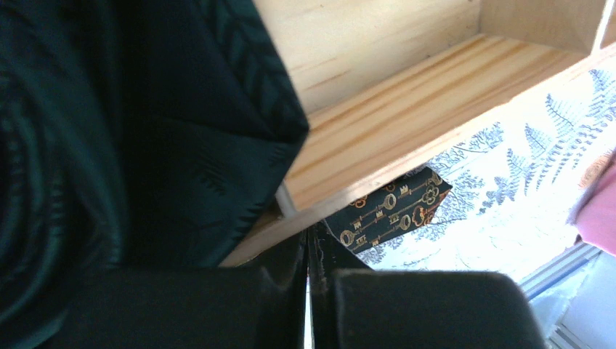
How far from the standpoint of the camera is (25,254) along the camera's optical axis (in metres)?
0.061

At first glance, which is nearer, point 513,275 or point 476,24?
point 476,24

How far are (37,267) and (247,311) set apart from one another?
5.5cm

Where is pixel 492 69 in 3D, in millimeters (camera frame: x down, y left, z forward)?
(-39, -65, 111)

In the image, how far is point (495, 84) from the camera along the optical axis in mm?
104

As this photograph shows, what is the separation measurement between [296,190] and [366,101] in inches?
1.96

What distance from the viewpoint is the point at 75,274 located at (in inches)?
2.48

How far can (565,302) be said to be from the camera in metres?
0.455

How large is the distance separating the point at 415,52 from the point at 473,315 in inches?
4.73

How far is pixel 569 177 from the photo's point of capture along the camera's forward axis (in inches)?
10.14

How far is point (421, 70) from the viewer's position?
0.411 feet

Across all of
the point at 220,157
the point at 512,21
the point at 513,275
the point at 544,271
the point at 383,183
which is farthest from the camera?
the point at 544,271

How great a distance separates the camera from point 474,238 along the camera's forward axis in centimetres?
24.3

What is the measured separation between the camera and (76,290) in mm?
62

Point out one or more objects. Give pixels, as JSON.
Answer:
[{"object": "rolled black tie", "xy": [108, 131]}]

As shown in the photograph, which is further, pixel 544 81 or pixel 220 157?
pixel 544 81

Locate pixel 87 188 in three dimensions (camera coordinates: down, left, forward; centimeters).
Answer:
(0.2, 3.9, 5.4)

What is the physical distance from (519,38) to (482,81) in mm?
32
